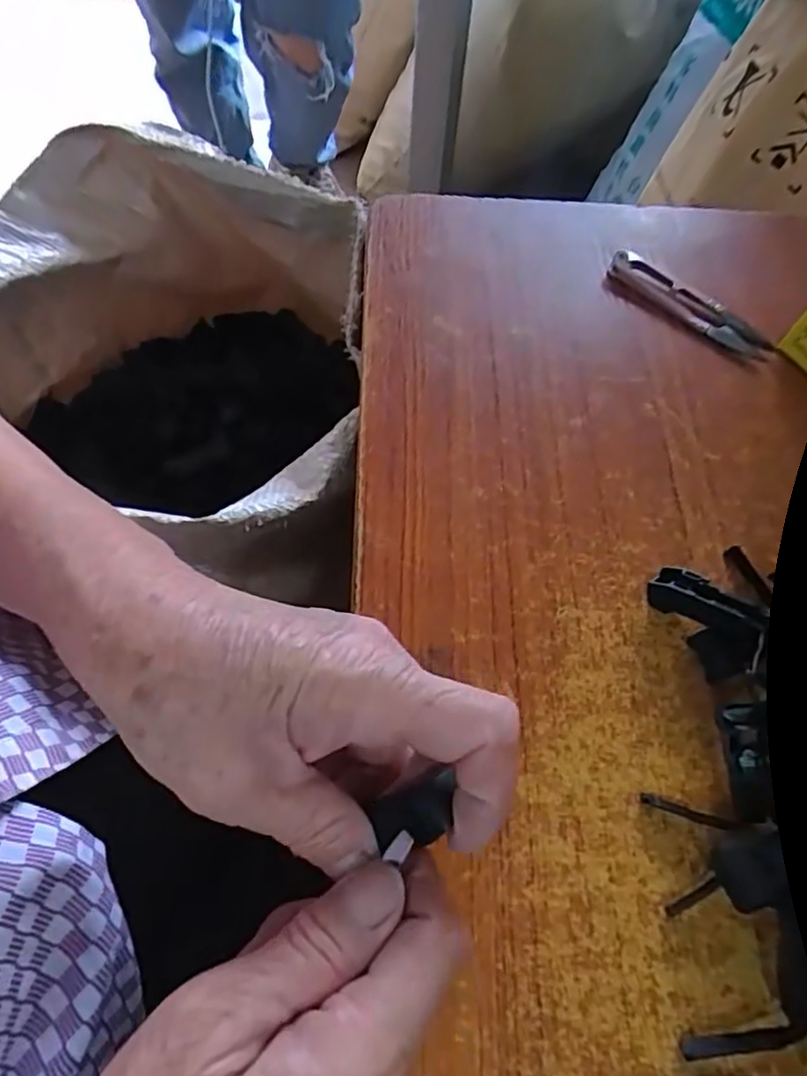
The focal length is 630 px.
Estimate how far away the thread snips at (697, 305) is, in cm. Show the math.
Edge pixels: (611, 259), (771, 354)
Physical span ≈ 10.7 cm
Span in the image = √((771 - 611)² + (354 - 259)²) = 186 px
Depth = focal length · physical span / span in the image = 630 · 10.7 / 186 = 36.2 cm
